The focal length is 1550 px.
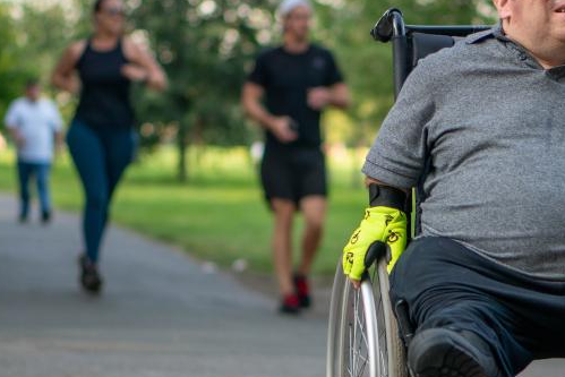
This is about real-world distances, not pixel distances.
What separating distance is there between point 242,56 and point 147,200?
13597 millimetres

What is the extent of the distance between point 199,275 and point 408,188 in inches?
375

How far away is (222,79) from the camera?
140 ft

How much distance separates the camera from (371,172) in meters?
4.08

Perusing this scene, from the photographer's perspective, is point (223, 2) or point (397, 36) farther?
point (223, 2)

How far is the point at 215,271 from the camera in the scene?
14.2 metres

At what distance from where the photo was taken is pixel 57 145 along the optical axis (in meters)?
24.6

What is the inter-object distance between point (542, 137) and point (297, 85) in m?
6.38

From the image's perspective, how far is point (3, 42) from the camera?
55.8 metres

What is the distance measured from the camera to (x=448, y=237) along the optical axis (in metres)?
3.92

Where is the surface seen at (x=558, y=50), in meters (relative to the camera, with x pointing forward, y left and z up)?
(4.04, -0.72, 0.36)

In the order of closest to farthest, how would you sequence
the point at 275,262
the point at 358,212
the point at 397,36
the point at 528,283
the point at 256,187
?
the point at 528,283
the point at 397,36
the point at 275,262
the point at 358,212
the point at 256,187

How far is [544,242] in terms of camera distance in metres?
3.81

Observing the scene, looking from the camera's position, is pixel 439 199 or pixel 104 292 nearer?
pixel 439 199

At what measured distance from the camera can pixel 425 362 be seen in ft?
11.1

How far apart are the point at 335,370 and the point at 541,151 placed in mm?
984

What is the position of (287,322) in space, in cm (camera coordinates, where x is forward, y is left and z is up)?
(1001, -3, -86)

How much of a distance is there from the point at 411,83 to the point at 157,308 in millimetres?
6601

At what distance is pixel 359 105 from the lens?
4061cm

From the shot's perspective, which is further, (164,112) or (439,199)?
(164,112)

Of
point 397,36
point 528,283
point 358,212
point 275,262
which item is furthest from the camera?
point 358,212

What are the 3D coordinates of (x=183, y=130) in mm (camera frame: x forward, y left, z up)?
(43038, 2706, 1588)

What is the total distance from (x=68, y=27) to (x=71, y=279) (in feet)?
124
